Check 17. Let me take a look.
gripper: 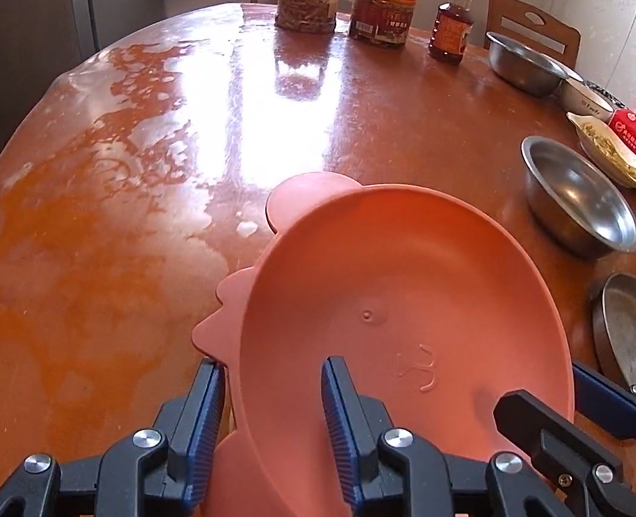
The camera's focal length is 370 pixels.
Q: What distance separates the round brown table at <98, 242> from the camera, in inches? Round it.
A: Somewhere near 8 inches.
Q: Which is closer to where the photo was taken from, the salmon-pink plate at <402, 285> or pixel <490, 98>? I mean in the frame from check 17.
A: It's the salmon-pink plate at <402, 285>.
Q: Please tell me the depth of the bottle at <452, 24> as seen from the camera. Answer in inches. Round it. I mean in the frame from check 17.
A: It's 19 inches away.
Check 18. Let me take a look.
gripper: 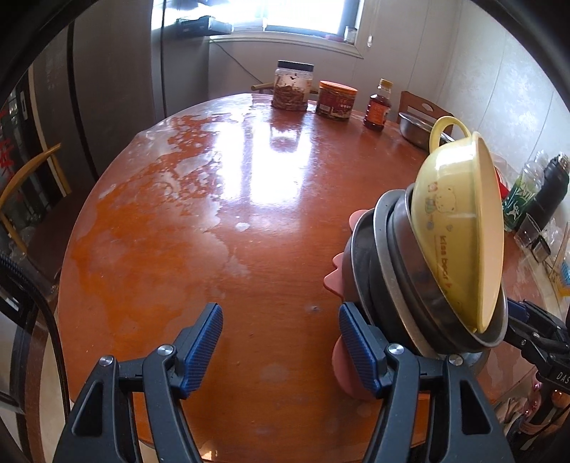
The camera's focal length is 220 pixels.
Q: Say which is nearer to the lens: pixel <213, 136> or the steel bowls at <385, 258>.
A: The nearer one is the steel bowls at <385, 258>.
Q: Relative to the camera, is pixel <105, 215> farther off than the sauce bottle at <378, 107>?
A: No.
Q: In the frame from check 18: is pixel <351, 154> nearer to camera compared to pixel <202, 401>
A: No.
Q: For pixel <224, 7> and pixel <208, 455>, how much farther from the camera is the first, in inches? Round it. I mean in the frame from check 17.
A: 20 inches behind.
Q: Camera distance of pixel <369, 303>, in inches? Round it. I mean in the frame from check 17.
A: The depth is 6 inches.
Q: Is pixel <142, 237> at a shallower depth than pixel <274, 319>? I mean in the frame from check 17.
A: No.
